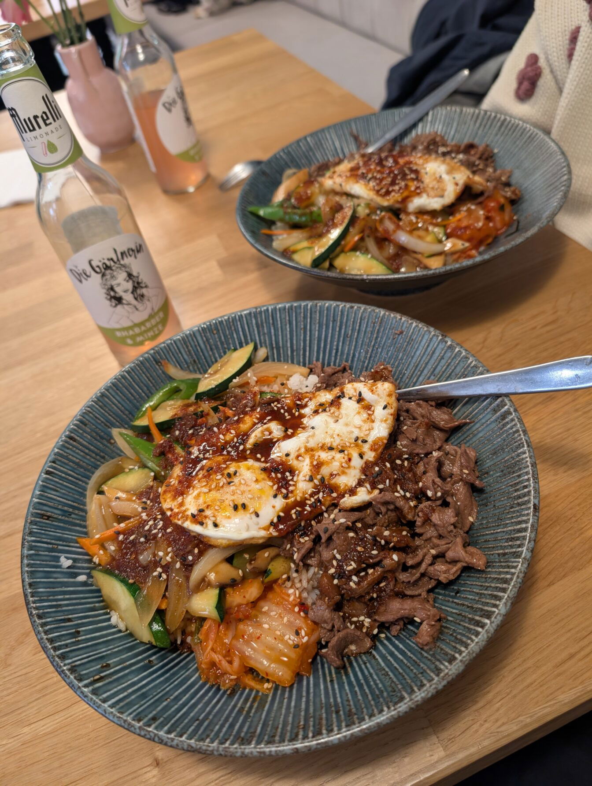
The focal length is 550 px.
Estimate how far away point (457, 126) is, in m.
0.421
